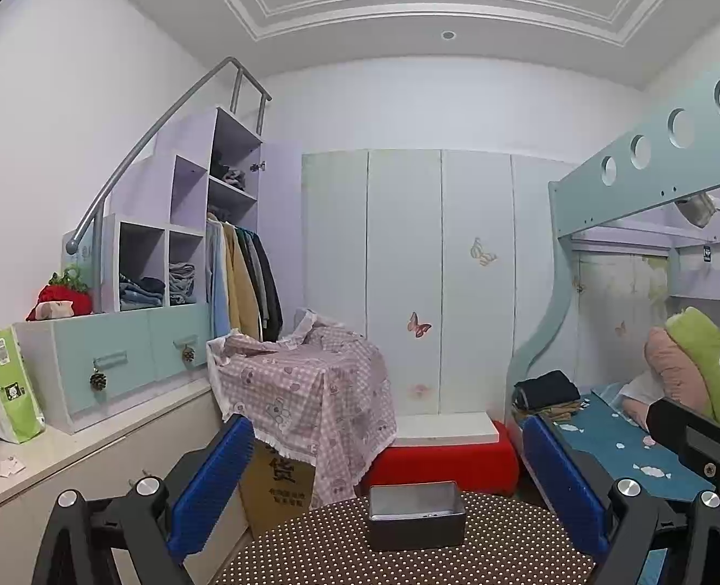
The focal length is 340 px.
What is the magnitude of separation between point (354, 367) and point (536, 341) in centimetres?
100.1

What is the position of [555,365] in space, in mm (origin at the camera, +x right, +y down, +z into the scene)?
(1079, 391, 1607)

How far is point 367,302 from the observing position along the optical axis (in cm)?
179.0

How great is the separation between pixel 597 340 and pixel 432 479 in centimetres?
121.2

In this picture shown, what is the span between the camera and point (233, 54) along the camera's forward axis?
1668 millimetres

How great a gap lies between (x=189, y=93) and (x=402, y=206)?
121.8 centimetres

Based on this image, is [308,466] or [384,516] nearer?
[384,516]

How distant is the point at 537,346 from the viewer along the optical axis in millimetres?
1615

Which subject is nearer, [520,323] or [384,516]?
[384,516]

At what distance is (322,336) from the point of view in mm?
1636

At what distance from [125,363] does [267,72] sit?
6.732ft

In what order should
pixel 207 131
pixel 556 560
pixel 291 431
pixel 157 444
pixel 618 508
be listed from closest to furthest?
pixel 618 508 → pixel 556 560 → pixel 157 444 → pixel 291 431 → pixel 207 131

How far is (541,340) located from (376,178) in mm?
1256

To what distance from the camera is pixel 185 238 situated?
127.9 centimetres

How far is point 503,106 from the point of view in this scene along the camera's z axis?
5.498 feet

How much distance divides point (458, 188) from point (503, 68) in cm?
96.9

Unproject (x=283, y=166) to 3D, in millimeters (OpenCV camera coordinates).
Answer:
(-438, -709, 1780)

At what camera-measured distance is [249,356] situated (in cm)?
127.3

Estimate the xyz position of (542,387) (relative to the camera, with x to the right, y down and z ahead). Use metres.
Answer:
(0.894, 0.456, 1.439)

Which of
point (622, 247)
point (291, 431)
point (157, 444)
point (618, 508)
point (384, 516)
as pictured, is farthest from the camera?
point (622, 247)

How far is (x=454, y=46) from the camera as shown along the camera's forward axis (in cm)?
167.6

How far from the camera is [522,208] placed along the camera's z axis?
1649 millimetres

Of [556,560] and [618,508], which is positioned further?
[556,560]
